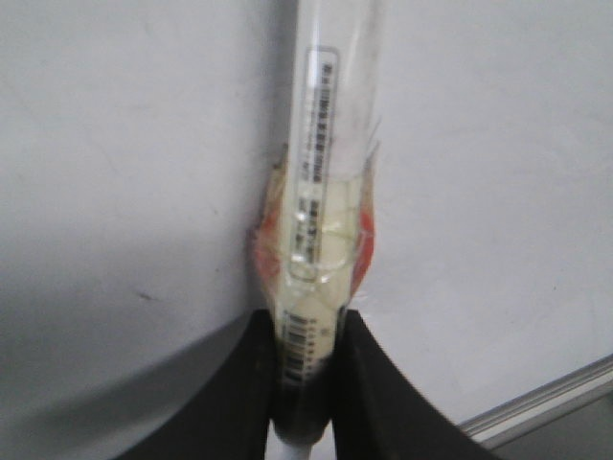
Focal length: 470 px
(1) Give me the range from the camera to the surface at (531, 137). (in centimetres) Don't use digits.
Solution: Thirteen centimetres
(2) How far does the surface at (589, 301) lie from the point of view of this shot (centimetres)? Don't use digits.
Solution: Eighteen centimetres
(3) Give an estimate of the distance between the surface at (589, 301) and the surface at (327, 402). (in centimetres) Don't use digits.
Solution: Thirteen centimetres
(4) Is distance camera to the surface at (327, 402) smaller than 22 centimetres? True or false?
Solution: True
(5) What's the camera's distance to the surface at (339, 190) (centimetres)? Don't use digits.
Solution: Nine centimetres
